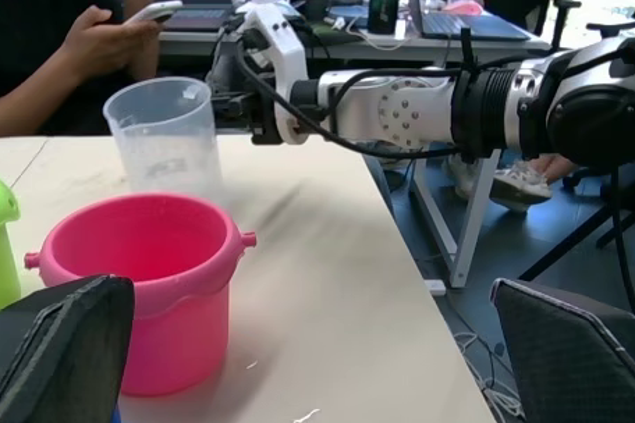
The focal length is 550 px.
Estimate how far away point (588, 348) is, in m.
0.072
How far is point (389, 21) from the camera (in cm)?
115.6
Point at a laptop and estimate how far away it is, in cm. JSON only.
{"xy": [433, 24], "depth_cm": 124.5}
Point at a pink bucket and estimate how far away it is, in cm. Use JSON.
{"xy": [177, 244], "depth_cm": 33.9}
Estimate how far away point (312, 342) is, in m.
0.350
